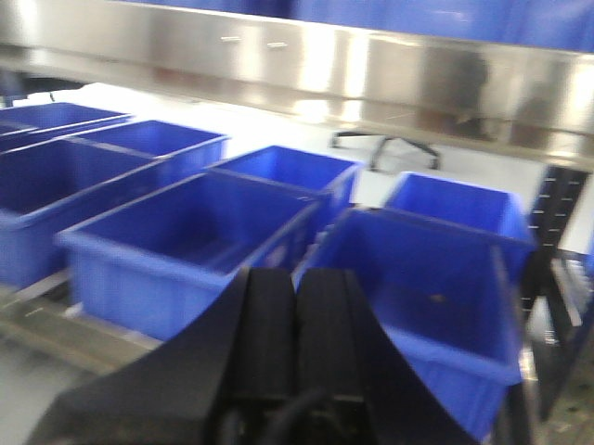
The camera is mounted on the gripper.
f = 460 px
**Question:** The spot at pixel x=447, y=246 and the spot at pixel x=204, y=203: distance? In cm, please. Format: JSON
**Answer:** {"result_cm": 62.0}

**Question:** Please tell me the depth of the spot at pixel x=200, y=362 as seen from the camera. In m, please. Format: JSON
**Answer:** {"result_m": 0.077}

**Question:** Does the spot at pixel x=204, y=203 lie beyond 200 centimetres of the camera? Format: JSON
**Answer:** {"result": false}

